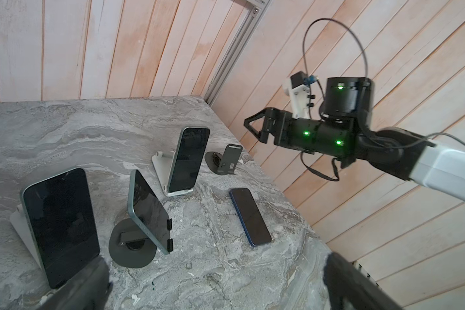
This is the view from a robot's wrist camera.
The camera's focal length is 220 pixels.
(1) If only the left half of the picture were kept, would the propped phone at 60,227 be cropped out?
Solution: no
(2) Say the propped phone at 60,227 is blown rightward. Does it drift toward the edge or the middle of the image?
Solution: the middle
